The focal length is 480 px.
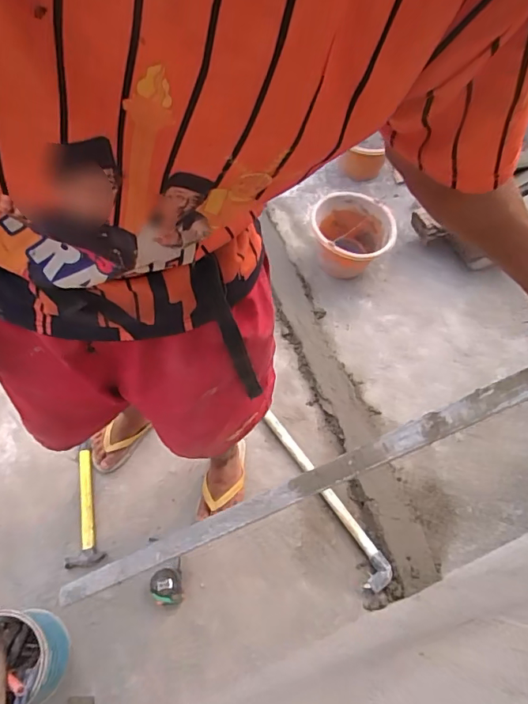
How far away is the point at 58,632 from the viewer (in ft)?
3.46

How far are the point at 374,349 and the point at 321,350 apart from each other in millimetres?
170

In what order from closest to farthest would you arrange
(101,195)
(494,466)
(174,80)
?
(174,80)
(101,195)
(494,466)

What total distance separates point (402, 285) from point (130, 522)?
1.09m

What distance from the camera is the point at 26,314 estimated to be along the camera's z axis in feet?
1.60

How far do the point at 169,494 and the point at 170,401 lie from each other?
648 millimetres

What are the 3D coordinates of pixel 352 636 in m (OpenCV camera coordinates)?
(0.197, 0.631, 1.073)

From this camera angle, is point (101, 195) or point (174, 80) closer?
point (174, 80)

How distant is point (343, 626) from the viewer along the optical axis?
3.592ft

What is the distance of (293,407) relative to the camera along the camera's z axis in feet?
4.47

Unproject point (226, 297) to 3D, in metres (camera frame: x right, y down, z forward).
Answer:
(-0.040, -0.059, 0.518)

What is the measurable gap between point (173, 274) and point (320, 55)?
0.28 metres

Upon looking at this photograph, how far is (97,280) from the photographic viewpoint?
0.36m

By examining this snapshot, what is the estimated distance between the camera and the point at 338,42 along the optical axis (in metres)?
0.22

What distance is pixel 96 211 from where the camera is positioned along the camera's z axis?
0.28 metres

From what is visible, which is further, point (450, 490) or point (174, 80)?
point (450, 490)

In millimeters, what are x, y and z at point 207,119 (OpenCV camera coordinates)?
(-28, -115, 240)

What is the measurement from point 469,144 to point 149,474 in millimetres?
1112

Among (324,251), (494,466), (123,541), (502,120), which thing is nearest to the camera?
(502,120)

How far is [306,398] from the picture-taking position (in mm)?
1363

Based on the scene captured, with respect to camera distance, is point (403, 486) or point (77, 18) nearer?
point (77, 18)

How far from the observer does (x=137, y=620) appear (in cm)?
110.5

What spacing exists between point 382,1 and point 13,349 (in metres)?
0.54
